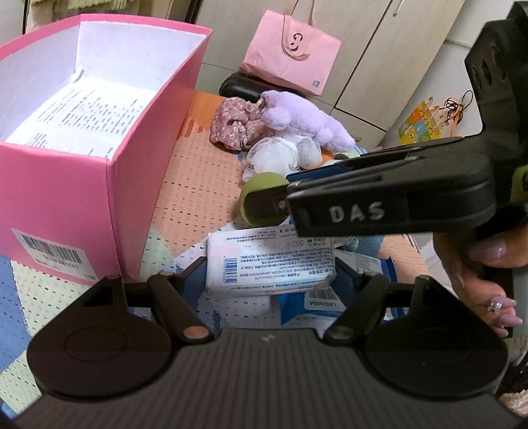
To move the pink box at (98, 93) toward the frame edge it is already nearest, should the wrist yaw right or left? Right.
If the pink box at (98, 93) were dragged vertically to the bottom of the photo, would the bottom-left quarter contain it? Yes.
